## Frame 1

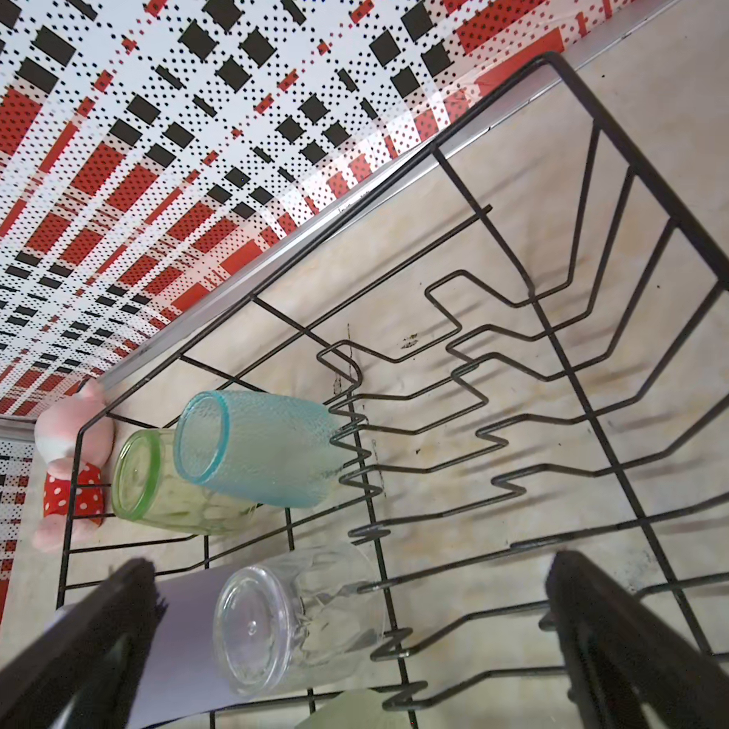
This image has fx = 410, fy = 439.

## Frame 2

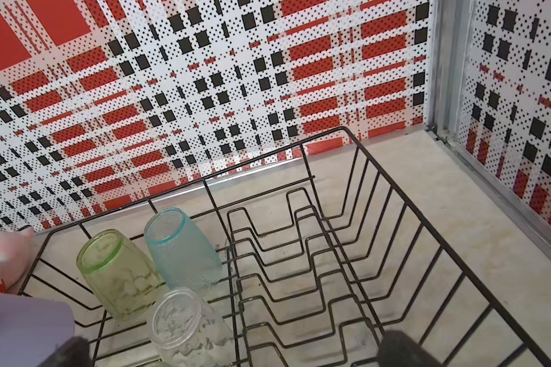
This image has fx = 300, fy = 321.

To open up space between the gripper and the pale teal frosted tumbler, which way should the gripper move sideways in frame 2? right
